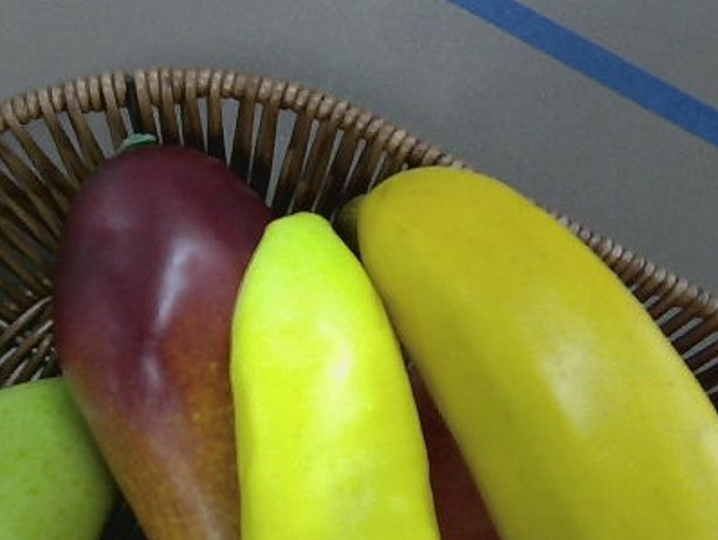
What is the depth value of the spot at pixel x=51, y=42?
Approximately 9.7 inches
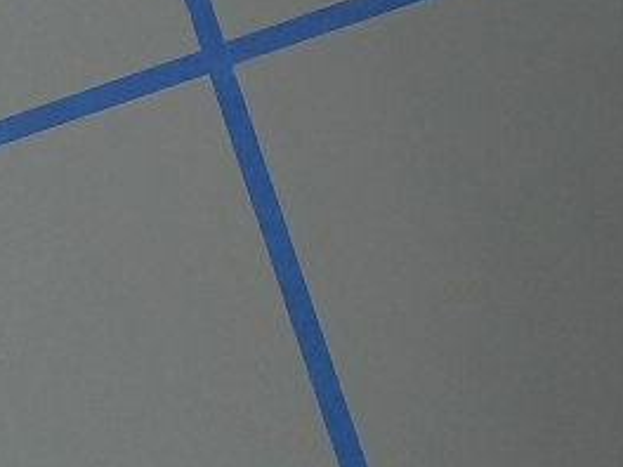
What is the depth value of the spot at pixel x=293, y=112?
Approximately 16.9 inches
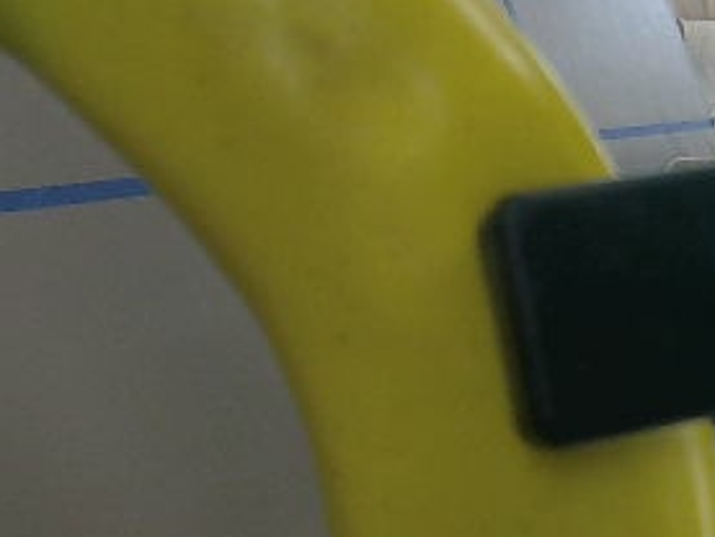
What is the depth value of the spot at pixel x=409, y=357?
Approximately 4.1 inches
